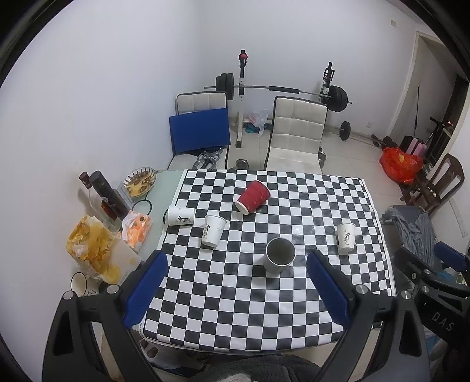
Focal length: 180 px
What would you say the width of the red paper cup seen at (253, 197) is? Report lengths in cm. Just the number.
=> 7.9
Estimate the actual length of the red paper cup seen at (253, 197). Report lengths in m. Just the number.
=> 0.127
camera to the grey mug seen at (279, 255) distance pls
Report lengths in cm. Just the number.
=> 50.2
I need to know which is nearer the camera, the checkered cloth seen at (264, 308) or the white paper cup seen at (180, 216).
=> checkered cloth
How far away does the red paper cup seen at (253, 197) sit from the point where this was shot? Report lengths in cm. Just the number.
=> 62.5
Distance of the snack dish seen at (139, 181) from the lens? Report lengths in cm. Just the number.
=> 75.0
